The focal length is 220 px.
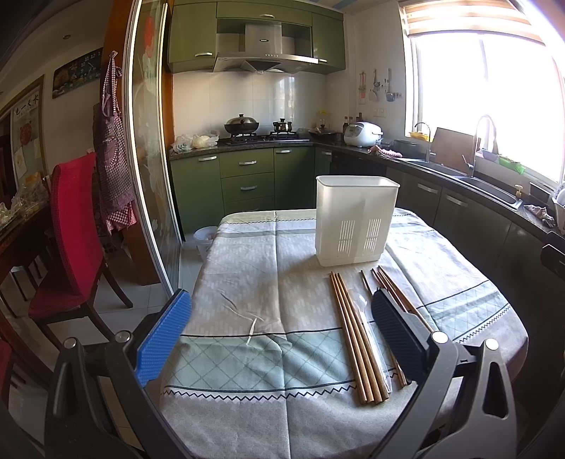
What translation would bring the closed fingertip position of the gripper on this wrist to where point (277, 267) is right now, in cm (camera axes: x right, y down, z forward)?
(-0.5, 3.3, 27.0)

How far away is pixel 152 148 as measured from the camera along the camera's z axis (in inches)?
40.94

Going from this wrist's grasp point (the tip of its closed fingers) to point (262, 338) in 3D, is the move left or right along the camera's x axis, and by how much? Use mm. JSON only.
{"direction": "left", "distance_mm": 24}

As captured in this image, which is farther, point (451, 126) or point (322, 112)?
point (322, 112)

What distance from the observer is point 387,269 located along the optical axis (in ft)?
1.25

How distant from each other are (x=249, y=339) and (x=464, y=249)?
100.9 centimetres

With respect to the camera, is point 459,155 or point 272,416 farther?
point 459,155

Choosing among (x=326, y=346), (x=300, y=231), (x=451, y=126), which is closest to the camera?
(x=326, y=346)

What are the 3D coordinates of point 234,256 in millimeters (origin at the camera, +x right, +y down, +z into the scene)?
(-94, 51, 435)

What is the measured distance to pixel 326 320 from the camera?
0.29 m

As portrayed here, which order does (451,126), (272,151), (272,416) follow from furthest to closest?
(272,151) > (451,126) > (272,416)

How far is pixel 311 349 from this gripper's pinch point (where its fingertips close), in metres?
0.17

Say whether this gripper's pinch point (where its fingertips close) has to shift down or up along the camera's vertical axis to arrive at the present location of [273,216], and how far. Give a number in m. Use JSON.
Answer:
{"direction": "up", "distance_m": 0.074}

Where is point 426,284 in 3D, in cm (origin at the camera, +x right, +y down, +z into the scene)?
(27.1, 9.9, 33.0)

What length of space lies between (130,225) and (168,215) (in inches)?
13.28

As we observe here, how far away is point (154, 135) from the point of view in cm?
111.8

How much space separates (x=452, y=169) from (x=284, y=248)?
135.8cm

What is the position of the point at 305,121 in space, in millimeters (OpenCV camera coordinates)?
(281, -1251, 2261)

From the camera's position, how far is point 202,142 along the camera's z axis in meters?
1.70

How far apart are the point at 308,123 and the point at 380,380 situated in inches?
99.60

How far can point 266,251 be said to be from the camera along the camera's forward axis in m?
0.45

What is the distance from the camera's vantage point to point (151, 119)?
1.02 meters

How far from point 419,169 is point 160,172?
155.6 cm

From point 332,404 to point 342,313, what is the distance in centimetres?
14.2

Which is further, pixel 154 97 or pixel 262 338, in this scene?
pixel 154 97

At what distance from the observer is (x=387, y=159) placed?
3.666 feet

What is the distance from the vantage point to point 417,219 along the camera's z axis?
1.881 ft
